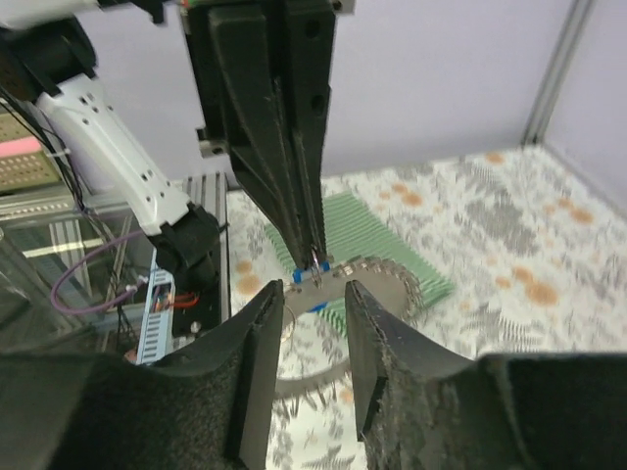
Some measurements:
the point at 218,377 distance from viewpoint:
2.4in
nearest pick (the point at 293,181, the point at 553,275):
The point at 293,181
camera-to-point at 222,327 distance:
3.8in
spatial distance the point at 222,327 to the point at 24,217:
34.9in
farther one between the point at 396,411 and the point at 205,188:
The point at 205,188
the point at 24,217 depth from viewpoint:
30.3in
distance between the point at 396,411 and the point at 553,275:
25.6in
